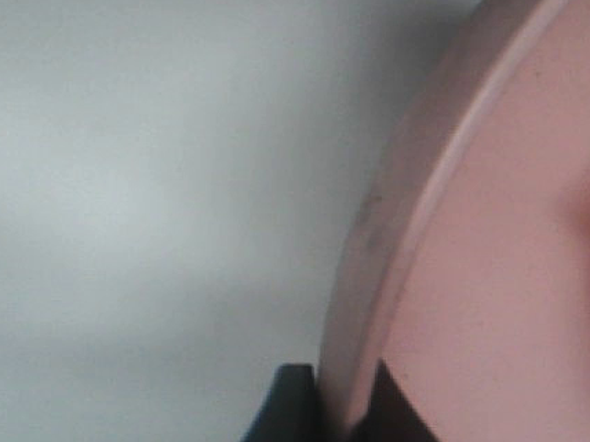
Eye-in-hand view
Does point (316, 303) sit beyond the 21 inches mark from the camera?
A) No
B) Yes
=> A) No
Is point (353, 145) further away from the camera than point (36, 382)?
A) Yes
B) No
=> A) Yes
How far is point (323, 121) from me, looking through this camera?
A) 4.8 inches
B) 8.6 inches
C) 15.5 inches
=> B) 8.6 inches
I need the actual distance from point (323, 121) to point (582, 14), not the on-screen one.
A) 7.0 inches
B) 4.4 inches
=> B) 4.4 inches
